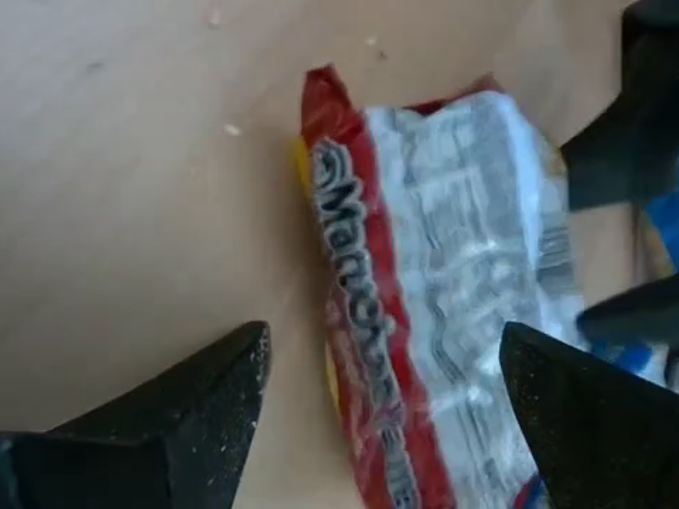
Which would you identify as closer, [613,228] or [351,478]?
[351,478]

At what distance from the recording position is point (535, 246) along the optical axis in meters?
0.149

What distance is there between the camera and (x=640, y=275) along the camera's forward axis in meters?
0.328

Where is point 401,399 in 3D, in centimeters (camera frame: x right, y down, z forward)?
(1.6, 3.8, 11.9)

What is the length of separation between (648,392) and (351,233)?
0.067m

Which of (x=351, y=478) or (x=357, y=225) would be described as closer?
(x=357, y=225)

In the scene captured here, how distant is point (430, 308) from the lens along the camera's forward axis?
0.415ft

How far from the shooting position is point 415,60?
157mm

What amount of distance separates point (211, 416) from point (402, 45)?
5.16 inches

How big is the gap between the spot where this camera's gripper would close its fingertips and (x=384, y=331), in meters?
0.007

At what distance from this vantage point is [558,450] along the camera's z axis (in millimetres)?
82

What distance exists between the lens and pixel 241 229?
0.374 ft

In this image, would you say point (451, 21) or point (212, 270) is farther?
point (451, 21)

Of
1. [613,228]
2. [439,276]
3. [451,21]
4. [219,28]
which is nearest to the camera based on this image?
[219,28]

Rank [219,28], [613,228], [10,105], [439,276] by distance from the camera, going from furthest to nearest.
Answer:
1. [613,228]
2. [439,276]
3. [219,28]
4. [10,105]

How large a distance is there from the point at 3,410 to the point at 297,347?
0.067 meters

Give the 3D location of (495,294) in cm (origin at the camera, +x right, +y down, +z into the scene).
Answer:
(4.8, 1.2, 14.1)

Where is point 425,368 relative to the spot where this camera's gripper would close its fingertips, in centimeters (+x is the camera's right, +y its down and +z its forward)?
(1.3, 1.1, 1.5)

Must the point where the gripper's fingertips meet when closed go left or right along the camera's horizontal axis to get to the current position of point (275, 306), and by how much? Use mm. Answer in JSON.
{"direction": "left", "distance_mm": 27}

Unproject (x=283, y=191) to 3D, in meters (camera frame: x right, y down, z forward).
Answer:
(-0.015, -0.017, 0.122)

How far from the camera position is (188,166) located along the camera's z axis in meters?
0.104

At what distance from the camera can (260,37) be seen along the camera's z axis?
4.55 inches

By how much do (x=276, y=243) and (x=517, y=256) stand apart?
0.077 m

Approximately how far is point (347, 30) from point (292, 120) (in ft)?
0.117

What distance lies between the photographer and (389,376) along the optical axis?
11.8cm

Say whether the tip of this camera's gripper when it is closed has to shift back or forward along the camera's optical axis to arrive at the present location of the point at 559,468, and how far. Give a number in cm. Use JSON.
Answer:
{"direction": "back", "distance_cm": 2.8}
